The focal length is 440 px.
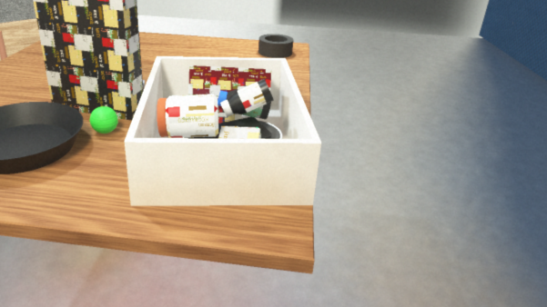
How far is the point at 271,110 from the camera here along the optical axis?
3.434 ft

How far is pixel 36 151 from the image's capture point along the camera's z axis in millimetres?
815

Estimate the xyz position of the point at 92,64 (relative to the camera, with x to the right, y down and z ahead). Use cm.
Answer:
(-39.1, -19.3, 90.6)

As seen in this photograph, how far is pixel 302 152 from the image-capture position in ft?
2.26

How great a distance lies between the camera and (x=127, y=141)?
0.65m

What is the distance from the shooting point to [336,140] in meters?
2.89

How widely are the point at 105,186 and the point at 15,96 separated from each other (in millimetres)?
483

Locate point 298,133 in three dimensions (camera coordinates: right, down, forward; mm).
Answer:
(44, -39, 814)

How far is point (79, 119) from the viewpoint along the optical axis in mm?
864

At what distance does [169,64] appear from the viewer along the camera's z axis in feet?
3.23

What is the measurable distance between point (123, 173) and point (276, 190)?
283 mm

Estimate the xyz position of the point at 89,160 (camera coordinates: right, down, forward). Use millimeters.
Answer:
(-350, 13, 809)

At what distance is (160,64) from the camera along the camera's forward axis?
970 mm

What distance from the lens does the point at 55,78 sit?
0.94m

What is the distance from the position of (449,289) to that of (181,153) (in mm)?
1571
